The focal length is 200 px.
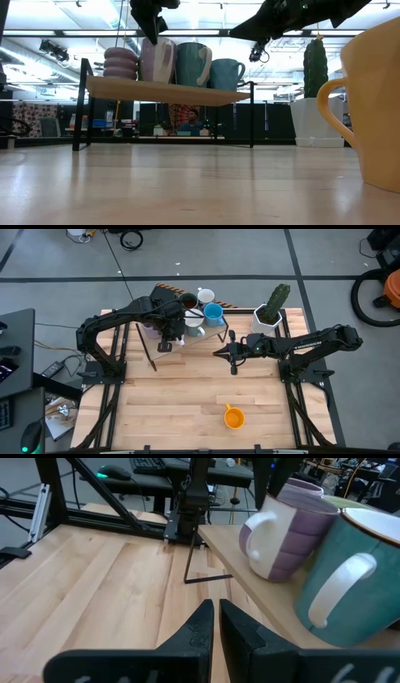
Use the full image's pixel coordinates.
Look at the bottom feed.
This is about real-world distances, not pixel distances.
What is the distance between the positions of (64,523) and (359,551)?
0.678 m

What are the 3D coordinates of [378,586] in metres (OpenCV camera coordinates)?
(0.144, 0.012, 0.159)

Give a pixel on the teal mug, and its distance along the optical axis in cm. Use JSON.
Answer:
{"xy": [350, 577], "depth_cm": 14.7}

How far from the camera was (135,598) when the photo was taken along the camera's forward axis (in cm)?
41.0

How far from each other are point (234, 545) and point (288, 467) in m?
0.149

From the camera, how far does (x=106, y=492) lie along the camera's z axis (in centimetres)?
53.3

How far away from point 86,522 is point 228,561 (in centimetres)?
48.1

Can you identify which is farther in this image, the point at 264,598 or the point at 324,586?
the point at 264,598

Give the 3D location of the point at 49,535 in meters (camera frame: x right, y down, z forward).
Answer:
(-0.392, -0.096, 0.527)

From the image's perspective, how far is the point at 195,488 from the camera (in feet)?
1.639

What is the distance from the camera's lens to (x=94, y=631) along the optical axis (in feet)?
1.095

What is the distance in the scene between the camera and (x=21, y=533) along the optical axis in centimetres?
50.5

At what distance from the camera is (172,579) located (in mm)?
474

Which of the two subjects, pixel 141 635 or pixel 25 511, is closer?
pixel 141 635

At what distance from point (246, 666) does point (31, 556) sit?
55.1 centimetres

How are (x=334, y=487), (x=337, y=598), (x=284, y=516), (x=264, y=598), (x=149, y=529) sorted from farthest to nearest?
(x=334, y=487) > (x=149, y=529) > (x=264, y=598) > (x=284, y=516) > (x=337, y=598)

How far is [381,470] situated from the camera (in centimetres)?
316.2

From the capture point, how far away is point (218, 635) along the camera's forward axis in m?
0.372
